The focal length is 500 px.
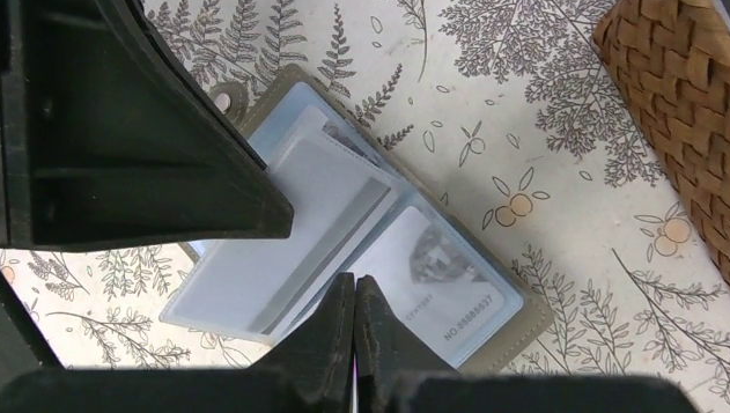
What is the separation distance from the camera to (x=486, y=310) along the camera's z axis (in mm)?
202

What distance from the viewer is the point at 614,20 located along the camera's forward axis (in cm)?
18.4

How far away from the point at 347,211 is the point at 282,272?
0.117 feet

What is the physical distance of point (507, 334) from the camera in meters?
0.210

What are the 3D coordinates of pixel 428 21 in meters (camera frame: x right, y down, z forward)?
(0.028, -0.082, 0.226)

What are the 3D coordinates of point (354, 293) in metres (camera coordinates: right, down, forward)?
(-0.003, 0.022, 0.126)

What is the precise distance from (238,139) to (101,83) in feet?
0.151

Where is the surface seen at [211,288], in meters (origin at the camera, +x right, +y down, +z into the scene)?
(-0.058, 0.031, 0.186)

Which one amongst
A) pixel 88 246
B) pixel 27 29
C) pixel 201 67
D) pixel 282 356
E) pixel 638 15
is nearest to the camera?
pixel 282 356

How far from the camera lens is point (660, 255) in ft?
0.656

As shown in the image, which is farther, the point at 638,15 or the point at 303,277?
the point at 303,277

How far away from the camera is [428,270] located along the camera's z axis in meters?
0.204

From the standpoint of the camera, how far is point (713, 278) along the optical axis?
0.195m

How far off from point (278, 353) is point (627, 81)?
16.8cm

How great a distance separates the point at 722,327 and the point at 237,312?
0.191 m

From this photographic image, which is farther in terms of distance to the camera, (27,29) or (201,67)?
(201,67)

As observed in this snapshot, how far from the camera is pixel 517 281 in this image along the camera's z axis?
21.1 cm

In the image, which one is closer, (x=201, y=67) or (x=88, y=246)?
(x=88, y=246)

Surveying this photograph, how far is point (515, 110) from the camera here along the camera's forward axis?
21.6cm

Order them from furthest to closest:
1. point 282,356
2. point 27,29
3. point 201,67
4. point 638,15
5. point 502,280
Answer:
1. point 201,67
2. point 502,280
3. point 638,15
4. point 27,29
5. point 282,356

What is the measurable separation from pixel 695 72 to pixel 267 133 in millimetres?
170

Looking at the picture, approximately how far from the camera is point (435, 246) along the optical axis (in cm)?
20.4

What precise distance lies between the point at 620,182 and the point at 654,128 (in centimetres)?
2.7
